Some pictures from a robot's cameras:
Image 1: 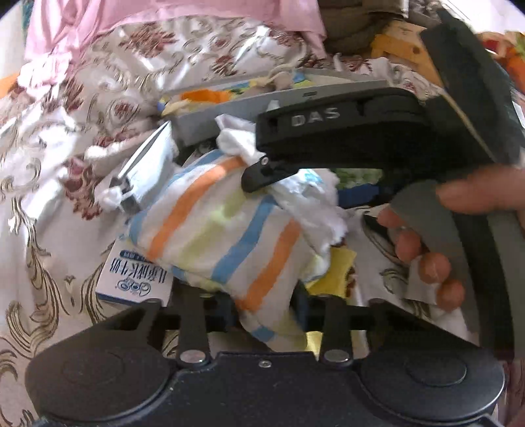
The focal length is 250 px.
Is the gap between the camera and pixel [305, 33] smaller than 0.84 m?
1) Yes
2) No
1
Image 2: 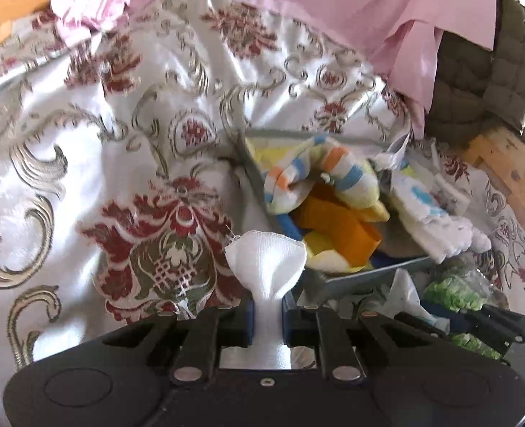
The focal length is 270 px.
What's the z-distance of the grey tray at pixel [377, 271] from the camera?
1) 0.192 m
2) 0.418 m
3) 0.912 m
1
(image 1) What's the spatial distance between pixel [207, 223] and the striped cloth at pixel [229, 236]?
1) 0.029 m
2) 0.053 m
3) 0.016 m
3
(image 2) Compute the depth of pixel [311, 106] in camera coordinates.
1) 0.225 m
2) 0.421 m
2
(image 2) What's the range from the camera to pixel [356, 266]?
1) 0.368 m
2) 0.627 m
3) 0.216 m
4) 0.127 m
3
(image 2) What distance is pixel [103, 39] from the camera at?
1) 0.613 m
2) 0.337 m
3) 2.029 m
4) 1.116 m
2
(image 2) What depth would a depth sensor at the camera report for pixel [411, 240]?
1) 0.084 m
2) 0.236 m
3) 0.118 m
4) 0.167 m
2
